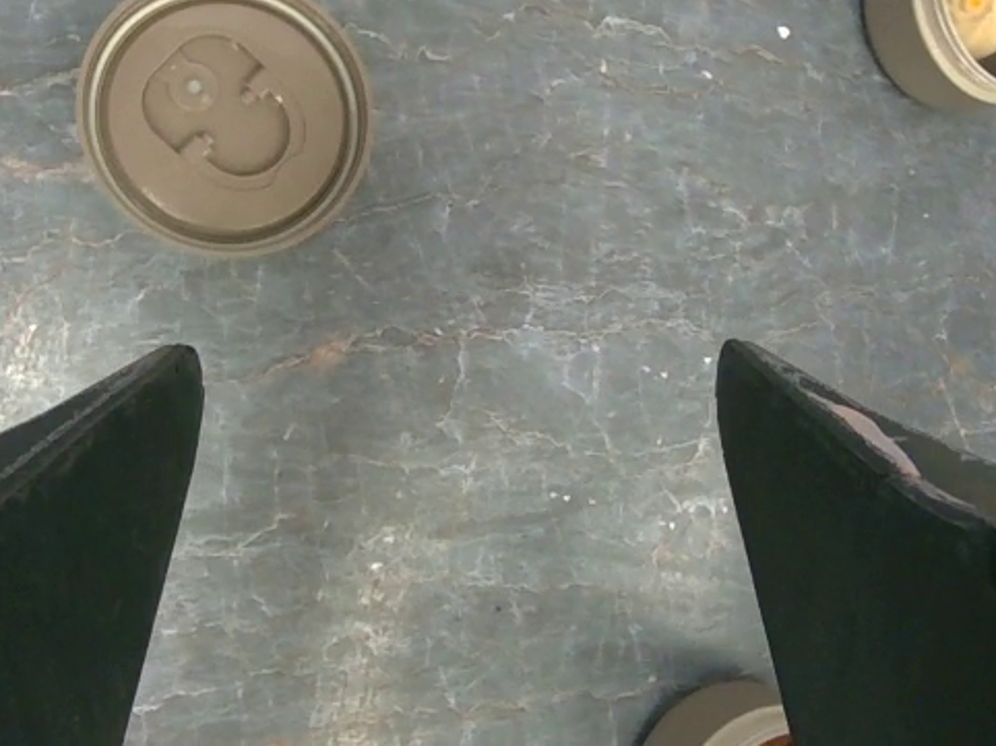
Before grasping the round tan ribbed lid at (224, 110), does the gripper need to go left? Return a boolean. -> true
Tool tip moves 0.4 meters along its heading. Still short of the round tan ribbed lid at (224, 110) afterwards? Return a boolean. -> false
How far must you still advance to be level with the tan container at (930, 65)? Tell me briefly. -> Still 0.287 meters.
do i go right to grab the tan container at (930, 65)? Return a boolean. -> true
